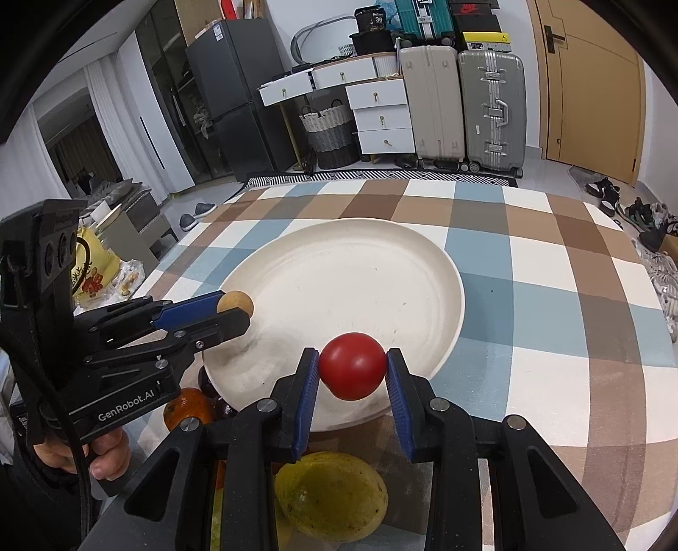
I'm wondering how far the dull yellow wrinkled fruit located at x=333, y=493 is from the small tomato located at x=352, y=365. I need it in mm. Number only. 63
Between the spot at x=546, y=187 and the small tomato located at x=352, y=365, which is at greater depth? spot at x=546, y=187
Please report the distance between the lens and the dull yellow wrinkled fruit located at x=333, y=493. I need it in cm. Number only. 9.2
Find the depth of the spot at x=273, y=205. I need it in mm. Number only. 427
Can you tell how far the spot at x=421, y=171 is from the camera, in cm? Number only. 155.5
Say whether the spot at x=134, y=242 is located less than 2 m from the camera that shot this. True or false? true
